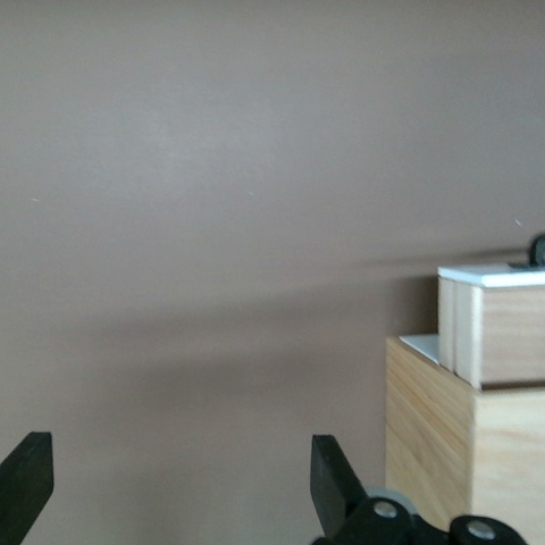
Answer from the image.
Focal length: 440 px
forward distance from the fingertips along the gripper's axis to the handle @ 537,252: 27.4 centimetres
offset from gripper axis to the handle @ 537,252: 33.2 centimetres to the right; 6.3 centimetres up
